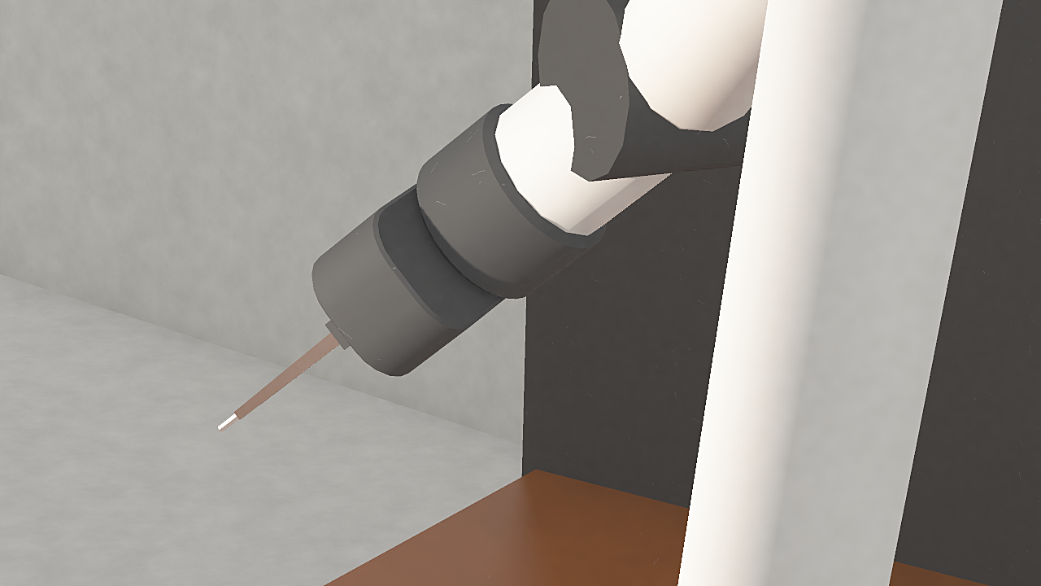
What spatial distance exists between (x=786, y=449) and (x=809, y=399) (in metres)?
0.02

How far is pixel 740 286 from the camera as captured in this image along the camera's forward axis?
0.75 metres

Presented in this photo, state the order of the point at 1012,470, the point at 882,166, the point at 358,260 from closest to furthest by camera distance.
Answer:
the point at 882,166, the point at 358,260, the point at 1012,470

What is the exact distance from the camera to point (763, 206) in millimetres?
734

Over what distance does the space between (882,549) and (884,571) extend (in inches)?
0.39

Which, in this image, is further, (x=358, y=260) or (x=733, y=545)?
(x=358, y=260)

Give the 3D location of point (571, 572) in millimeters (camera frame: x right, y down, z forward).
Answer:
(34, 188, 1959)

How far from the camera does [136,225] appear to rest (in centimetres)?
524.8

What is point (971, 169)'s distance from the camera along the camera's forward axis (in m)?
1.89

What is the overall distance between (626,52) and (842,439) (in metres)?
0.30

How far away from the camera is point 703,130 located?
1048 millimetres

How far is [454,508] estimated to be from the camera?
14.682ft

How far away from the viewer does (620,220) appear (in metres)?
2.04

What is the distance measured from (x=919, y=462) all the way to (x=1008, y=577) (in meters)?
0.10

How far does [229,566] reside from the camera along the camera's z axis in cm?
424.4

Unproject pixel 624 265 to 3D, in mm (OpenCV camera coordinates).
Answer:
(73, -19, 2051)

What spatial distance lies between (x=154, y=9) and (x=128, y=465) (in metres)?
0.90

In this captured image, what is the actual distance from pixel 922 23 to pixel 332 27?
4.15m

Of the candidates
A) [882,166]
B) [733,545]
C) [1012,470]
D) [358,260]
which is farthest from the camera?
[1012,470]

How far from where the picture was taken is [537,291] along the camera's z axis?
82.60 inches

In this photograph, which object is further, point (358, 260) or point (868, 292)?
point (358, 260)

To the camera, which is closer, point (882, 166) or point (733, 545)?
point (882, 166)

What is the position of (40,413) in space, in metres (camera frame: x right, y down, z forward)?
(-0.794, 0.200, 4.826)
